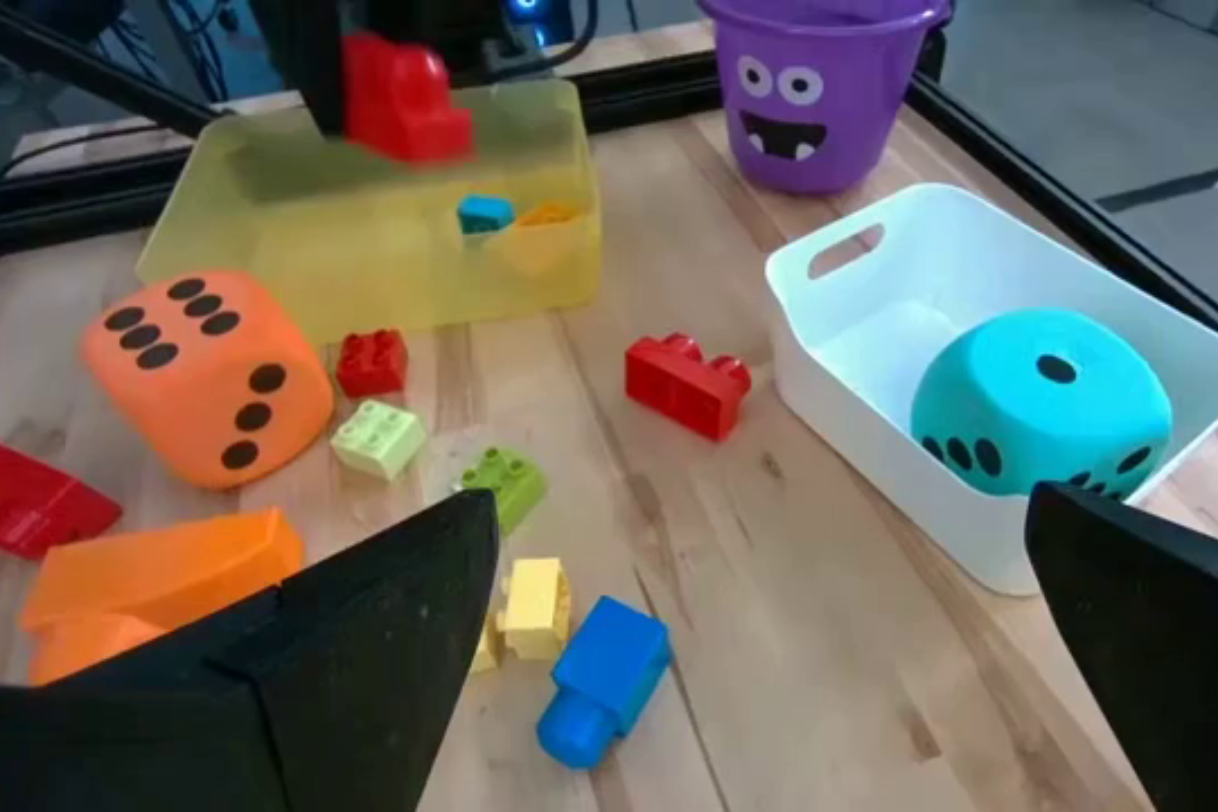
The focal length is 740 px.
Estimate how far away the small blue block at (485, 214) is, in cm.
47.6
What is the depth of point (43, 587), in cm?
30.3
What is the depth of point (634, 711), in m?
0.289
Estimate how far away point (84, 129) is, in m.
0.614
